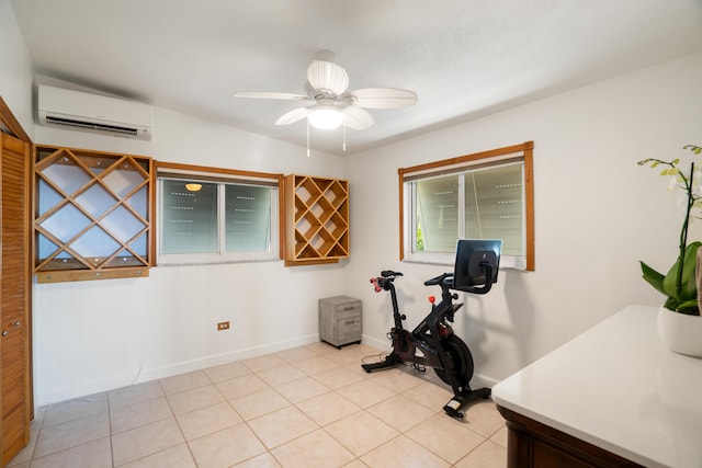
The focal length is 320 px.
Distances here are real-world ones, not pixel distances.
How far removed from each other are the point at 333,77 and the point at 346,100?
0.16 metres

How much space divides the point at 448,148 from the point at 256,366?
9.76 ft

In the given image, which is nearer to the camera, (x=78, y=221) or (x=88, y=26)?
(x=88, y=26)

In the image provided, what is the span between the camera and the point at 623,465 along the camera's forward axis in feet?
2.16

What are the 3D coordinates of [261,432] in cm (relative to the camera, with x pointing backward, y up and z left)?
(-224, -138, 62)

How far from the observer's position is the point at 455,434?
220 centimetres

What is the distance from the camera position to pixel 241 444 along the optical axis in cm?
210

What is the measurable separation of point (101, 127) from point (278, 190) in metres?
1.74

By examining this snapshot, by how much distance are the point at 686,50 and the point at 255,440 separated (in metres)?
3.57

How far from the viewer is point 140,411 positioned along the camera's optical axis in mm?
2498

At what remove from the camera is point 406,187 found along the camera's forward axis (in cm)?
365

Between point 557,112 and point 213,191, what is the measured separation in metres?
3.27

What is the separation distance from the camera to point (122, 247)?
2795mm

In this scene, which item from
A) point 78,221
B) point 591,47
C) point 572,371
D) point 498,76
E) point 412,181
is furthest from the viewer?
point 412,181

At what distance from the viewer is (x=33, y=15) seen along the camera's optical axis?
71.2 inches

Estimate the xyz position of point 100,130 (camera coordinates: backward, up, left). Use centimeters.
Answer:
(-268, 86, 209)

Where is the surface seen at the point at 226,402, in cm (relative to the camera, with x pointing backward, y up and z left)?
(-264, -139, 102)

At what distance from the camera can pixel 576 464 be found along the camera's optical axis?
0.74m

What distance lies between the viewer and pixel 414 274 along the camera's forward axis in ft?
11.5

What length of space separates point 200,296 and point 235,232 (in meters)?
0.78

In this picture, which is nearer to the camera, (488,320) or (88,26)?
(88,26)

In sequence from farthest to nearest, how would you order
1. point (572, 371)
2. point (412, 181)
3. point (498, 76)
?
1. point (412, 181)
2. point (498, 76)
3. point (572, 371)

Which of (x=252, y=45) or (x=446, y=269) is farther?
(x=446, y=269)
